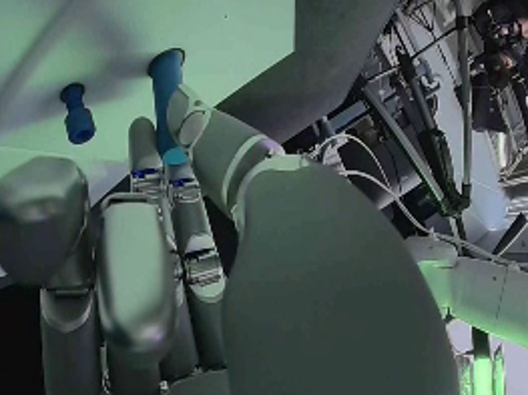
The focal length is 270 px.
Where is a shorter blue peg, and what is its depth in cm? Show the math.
Position in the image: (77, 113)
Edge pixels: (72, 85), (83, 142)
Size in pixels = √((83 − 72)² + (142 − 85)²) = 58 px
Real size ≈ 2.2 cm
Depth = focal length × real size ÷ size in pixels = 270 × 2.2 ÷ 58 = 10.2 cm
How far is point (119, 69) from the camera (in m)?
0.115
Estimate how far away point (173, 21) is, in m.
0.111
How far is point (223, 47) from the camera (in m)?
0.157
